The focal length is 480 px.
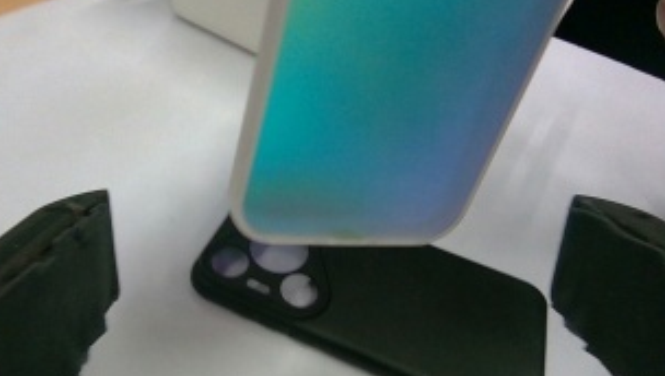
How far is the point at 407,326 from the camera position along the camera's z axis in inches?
8.51

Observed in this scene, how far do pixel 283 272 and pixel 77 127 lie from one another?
160 mm

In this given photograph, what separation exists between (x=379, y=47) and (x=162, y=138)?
0.199 m

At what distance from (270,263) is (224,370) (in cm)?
5.3

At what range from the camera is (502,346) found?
0.219 m

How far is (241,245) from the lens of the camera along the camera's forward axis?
22.7 cm

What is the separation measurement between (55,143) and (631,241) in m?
0.280

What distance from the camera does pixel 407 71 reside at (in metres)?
0.125

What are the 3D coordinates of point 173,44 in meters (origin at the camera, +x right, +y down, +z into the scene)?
(-0.121, -0.109, 0.351)

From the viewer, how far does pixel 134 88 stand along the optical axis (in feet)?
1.012

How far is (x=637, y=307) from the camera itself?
0.077 metres

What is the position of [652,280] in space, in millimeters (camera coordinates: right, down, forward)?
(47, 14, 74)

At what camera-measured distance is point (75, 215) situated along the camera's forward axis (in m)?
0.075

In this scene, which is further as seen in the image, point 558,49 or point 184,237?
point 558,49

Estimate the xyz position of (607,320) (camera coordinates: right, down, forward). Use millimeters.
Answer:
(46, 22, 83)

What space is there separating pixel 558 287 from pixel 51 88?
1.025 ft

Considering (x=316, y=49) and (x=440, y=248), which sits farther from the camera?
(x=440, y=248)

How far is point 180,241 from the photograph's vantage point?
234 mm

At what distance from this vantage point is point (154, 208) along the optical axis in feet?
0.802

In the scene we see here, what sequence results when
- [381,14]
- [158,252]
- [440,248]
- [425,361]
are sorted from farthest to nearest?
[440,248] > [158,252] > [425,361] > [381,14]

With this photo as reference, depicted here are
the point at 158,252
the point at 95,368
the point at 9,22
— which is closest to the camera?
the point at 95,368

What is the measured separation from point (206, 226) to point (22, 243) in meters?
0.181

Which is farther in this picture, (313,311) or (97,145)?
(97,145)
